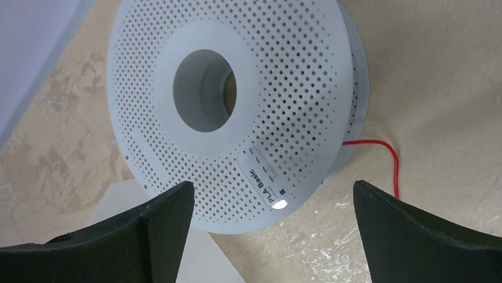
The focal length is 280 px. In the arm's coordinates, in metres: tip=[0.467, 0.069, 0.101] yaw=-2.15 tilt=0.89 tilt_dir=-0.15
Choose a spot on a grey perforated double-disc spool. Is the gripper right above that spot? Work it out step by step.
Grey perforated double-disc spool: pixel (258, 153)
Spot straight below the gripper: (288, 180)
Gap right in the image ≈ -0.020 m
Gap up in the image ≈ 0.016 m
Image right, in the arm's axes = (cos(yaw), sin(yaw)) = (cos(-2.15), sin(-2.15)) = (-0.547, -0.837)
Image up, in the arm's axes = (-sin(yaw), cos(yaw)) = (0.837, -0.547)
Move = gap right × image right + gap up × image up = -0.020 × (-0.547, -0.837) + 0.016 × (0.837, -0.547) = (0.024, 0.008) m
Goal = tip + move = (0.467, 0.069) + (0.024, 0.008) = (0.491, 0.077) m
Length of the move = √(0.024² + 0.008²) = 0.025 m
Lined up (within 0.02 m)? 0.025 ≥ 0.02, so no
